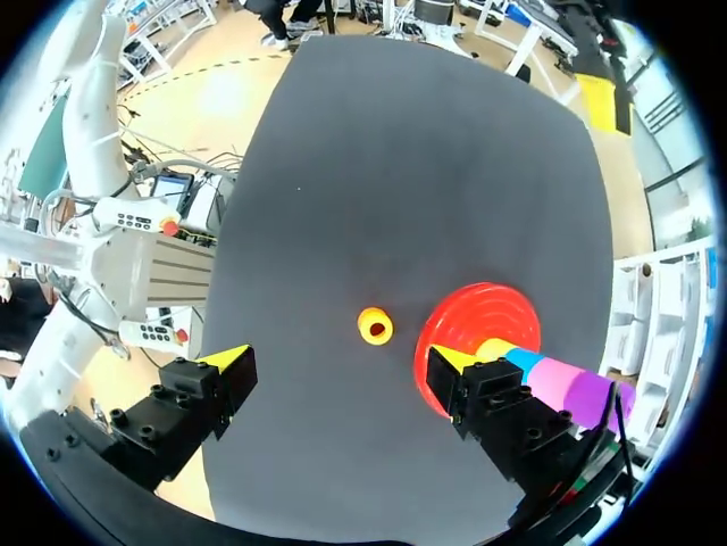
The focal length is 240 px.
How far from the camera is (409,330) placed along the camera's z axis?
0.248m

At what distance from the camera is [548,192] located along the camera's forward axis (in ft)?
0.845

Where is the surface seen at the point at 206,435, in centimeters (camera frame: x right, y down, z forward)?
(-5.0, 5.9, 5.7)

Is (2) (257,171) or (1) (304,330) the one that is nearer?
(1) (304,330)

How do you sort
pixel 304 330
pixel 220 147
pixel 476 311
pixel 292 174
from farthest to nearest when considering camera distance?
pixel 220 147, pixel 292 174, pixel 304 330, pixel 476 311

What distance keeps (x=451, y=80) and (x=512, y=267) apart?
314 millimetres

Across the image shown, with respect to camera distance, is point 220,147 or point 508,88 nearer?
point 508,88

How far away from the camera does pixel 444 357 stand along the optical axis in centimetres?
9.4

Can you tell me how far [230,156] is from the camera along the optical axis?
1.213 meters

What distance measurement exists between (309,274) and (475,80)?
1.397ft

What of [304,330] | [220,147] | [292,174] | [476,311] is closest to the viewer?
[476,311]

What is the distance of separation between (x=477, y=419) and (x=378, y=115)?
33.6cm

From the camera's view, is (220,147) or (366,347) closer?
(366,347)

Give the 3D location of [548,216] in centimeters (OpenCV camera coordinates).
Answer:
(28.6, -7.1, 25.4)

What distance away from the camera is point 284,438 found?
23.7 cm

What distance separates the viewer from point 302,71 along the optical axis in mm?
295

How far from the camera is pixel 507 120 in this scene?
0.891 feet

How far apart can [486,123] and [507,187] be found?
0.109m

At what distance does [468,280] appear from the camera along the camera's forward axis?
0.825 ft

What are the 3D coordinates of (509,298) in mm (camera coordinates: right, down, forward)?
(179, 37, 226)

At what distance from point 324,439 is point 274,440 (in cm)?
6.7

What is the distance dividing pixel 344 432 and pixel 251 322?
0.172m

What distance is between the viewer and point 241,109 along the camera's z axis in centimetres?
125.3
